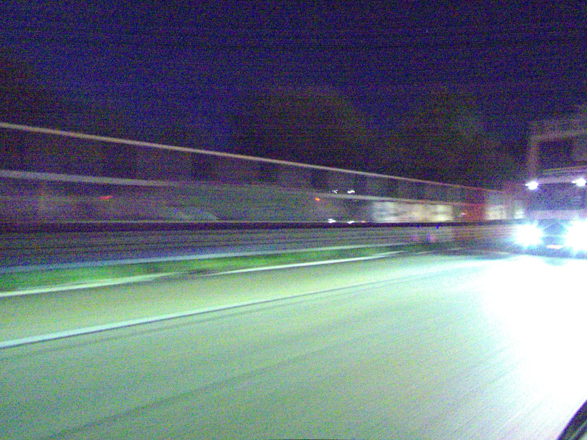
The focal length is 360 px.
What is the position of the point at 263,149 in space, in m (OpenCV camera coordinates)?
(-1.53, -3.54, 19.15)

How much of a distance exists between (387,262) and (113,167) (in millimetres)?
9237

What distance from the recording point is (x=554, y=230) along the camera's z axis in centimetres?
1509

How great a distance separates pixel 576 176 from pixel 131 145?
17.0m

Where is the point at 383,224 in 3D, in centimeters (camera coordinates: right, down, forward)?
(438, 20, 1747)

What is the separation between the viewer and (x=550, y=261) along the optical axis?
1238cm

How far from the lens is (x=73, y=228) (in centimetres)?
957

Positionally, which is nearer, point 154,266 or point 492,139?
point 154,266

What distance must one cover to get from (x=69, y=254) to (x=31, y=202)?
224 centimetres

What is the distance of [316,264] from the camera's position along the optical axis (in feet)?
38.1

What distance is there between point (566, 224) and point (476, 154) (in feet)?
49.9

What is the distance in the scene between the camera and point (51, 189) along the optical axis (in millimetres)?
9377

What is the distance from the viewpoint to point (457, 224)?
22107 millimetres

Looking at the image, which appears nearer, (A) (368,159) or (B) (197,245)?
(B) (197,245)

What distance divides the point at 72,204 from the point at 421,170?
2013 cm

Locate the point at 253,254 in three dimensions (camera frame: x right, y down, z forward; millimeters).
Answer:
(-1211, 1028, 11337)

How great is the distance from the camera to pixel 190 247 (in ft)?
32.0

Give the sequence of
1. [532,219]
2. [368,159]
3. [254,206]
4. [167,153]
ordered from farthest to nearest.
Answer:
[368,159], [532,219], [254,206], [167,153]

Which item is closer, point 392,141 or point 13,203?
point 13,203

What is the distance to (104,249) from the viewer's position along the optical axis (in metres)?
8.50

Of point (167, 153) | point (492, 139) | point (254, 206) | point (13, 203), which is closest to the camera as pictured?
point (13, 203)

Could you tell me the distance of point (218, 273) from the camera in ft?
32.0

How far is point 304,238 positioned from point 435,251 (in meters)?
7.34
